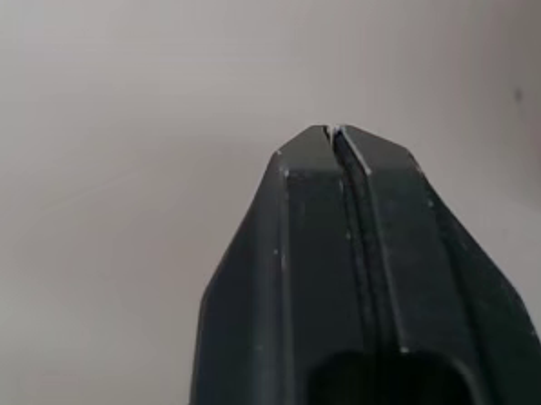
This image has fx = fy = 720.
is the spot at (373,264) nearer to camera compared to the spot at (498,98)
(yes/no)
yes

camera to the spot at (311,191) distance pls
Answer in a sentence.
The z-distance from the camera to the spot at (311,191) is 7.3 cm.

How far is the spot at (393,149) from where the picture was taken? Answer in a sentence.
The spot at (393,149) is at a depth of 8.2 cm.

